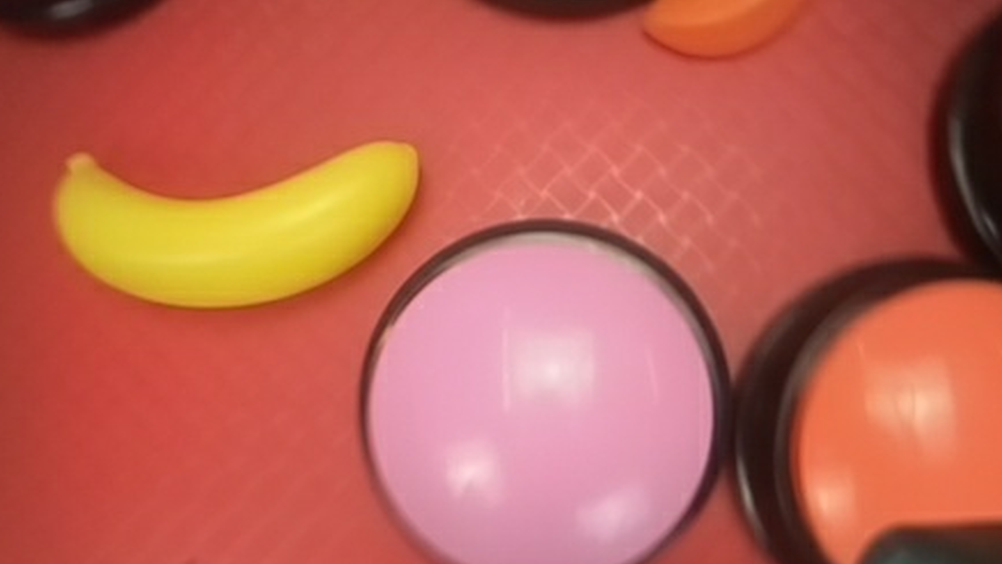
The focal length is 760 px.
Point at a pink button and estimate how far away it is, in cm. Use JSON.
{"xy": [544, 381], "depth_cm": 15.3}
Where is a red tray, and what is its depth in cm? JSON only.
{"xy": [85, 443], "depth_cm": 18.6}
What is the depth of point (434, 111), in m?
0.187
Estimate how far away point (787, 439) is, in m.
0.159
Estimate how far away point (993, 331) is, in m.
0.152
